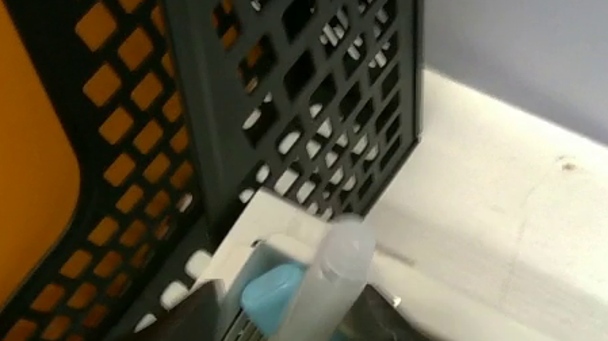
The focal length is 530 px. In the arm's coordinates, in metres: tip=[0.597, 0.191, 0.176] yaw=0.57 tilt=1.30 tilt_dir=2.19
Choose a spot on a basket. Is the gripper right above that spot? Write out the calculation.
Basket: at (236, 244)
Where the gripper would land: (298, 312)
Gap right in the image: about -0.022 m
Gap up in the image: about 0.026 m
Image right, in the arm's axes = (cos(yaw), sin(yaw)) = (cos(0.57), sin(0.57)) = (0.842, 0.540)
Image up, in the arm's axes = (-sin(yaw), cos(yaw)) = (-0.540, 0.842)
Move = gap right * image right + gap up * image up = -0.022 * (0.842, 0.540) + 0.026 * (-0.540, 0.842) = (-0.033, 0.010) m
New position = tip + move = (0.597, 0.191) + (-0.033, 0.010) = (0.564, 0.201) m
Distance to move = sqrt((-0.033)^2 + 0.010^2) = 0.034 m
Lined up (within 0.02 m)? 0.034 >= 0.02, so no
